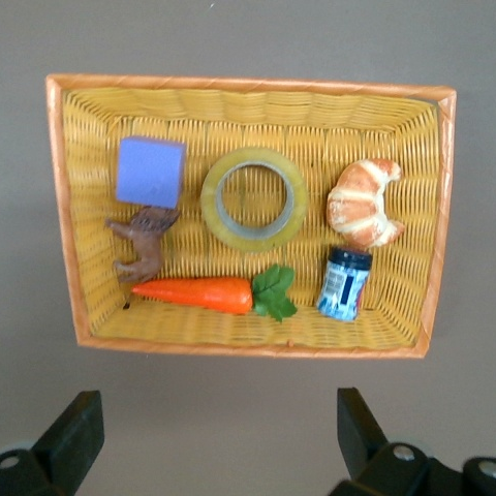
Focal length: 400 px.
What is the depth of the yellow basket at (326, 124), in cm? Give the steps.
Real size ≈ 39.6 cm
Edge pixels: (59, 211), (448, 222)
Size in the image = √((448 - 59)² + (222 - 211)²) = 389 px
Depth = focal length · real size / size in the image = 400 · 39.6 / 389 = 40.7 cm
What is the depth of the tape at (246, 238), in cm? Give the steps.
Real size ≈ 11.0 cm
Edge pixels: (200, 199), (307, 199)
Size in the image = 307 - 200 = 107 px
Depth = focal length · real size / size in the image = 400 · 11.0 / 107 = 41.1 cm
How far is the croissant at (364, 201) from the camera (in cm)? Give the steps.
Real size ≈ 9.5 cm
Edge pixels: (362, 160), (367, 248)
Size in the image = √((367 - 362)² + (248 - 160)²) = 88 px
Depth = focal length · real size / size in the image = 400 · 9.5 / 88 = 43.2 cm
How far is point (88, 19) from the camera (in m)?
0.422
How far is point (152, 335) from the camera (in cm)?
45.2
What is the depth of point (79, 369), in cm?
51.7
